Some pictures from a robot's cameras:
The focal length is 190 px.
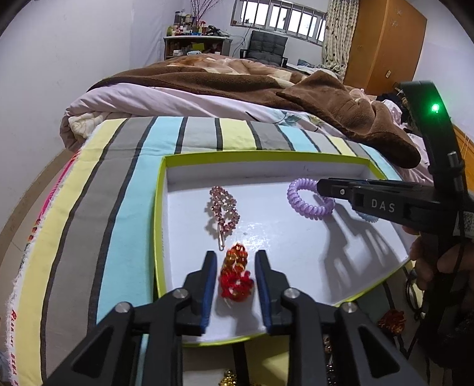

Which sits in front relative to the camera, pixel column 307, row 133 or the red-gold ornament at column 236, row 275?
red-gold ornament at column 236, row 275
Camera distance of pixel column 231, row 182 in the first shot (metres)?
0.194
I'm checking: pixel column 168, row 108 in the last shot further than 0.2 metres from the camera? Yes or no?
Yes
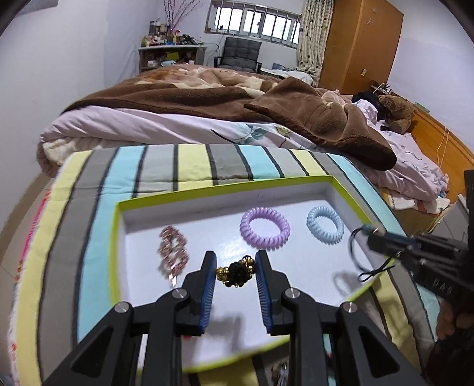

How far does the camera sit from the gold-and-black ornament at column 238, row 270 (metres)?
0.116
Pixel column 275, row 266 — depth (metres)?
0.174
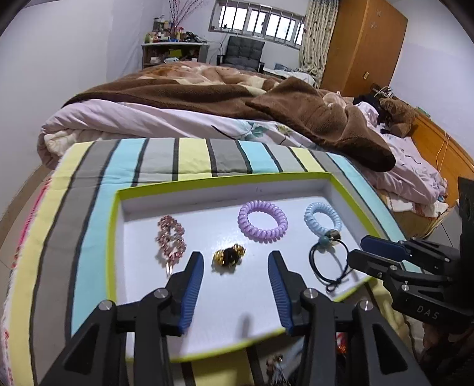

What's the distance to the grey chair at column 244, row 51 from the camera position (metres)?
1.904
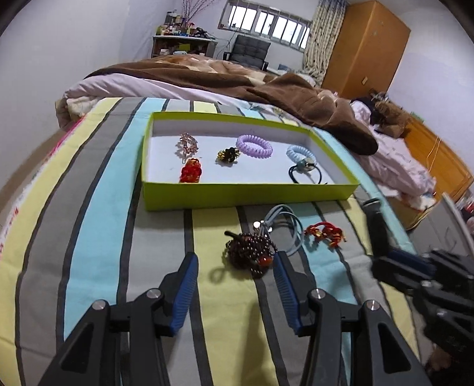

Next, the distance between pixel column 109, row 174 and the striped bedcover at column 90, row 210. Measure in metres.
0.052
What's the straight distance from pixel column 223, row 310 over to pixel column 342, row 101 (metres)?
0.801
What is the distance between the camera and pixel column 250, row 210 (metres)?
0.192
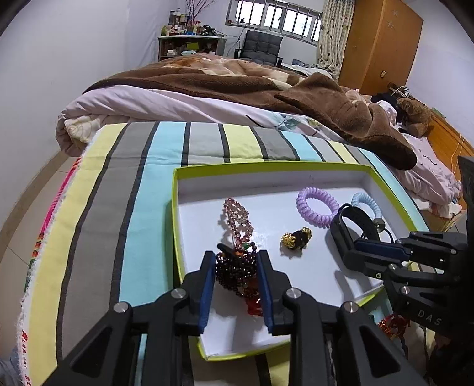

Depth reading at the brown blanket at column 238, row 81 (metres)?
0.594
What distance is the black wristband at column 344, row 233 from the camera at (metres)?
0.157
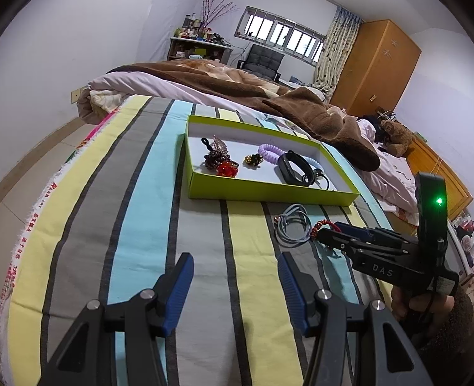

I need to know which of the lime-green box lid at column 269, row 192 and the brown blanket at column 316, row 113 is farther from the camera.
brown blanket
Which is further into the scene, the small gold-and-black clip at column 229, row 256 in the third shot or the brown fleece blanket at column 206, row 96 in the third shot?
brown fleece blanket
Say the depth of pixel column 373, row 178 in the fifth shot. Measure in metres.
0.241
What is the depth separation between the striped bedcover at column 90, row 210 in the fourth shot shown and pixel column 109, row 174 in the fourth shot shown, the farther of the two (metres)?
0.037
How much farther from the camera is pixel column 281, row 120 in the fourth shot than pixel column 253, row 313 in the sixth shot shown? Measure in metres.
0.287
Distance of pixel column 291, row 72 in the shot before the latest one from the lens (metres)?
1.139
